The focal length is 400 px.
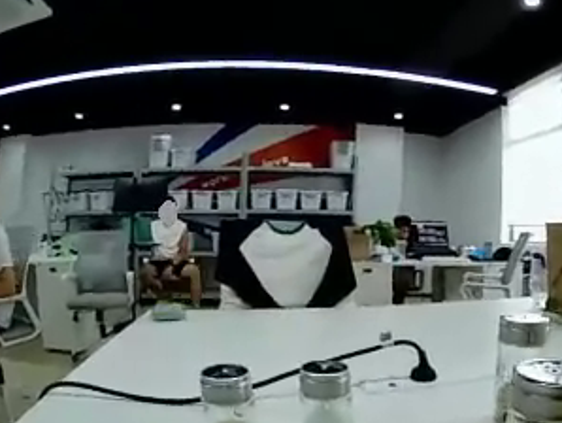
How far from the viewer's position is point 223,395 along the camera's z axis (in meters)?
0.293

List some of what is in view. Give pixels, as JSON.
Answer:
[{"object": "black cable", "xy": [131, 395]}]

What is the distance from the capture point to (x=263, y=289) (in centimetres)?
120.5

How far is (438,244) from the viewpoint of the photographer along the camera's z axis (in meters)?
3.097

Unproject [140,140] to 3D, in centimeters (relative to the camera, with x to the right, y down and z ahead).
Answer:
(-203.2, -101.2, 533.8)

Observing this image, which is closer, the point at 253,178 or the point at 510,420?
the point at 510,420

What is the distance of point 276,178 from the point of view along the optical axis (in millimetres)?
5141

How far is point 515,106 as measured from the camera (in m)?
3.619

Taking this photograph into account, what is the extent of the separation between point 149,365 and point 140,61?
3.957m

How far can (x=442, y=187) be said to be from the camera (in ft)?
17.126

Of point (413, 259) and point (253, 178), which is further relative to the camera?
point (253, 178)

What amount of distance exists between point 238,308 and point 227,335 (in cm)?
38.4

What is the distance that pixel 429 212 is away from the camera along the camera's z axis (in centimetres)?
515.3

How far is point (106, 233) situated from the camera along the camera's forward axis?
3.231m

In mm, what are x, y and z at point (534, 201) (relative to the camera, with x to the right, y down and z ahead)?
(2367, -158, 3213)

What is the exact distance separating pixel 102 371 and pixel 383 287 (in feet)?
7.878

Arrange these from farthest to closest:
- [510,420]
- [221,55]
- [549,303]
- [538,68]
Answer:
[221,55] > [538,68] > [549,303] > [510,420]

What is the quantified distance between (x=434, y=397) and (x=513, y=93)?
421.6 centimetres
